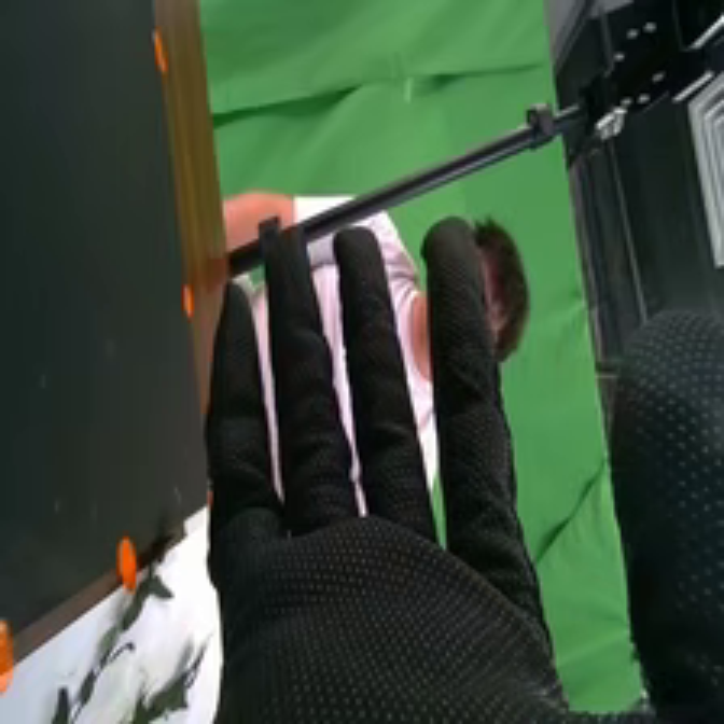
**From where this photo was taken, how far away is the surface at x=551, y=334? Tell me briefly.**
The camera is 4.9 ft from the surface at x=551, y=334.

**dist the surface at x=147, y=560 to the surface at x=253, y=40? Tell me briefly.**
My estimate is 4.8 ft.

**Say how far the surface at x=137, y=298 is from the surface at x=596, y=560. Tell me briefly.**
The distance is about 5.2 ft.

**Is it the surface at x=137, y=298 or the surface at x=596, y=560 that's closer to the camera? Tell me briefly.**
I'd say the surface at x=137, y=298.

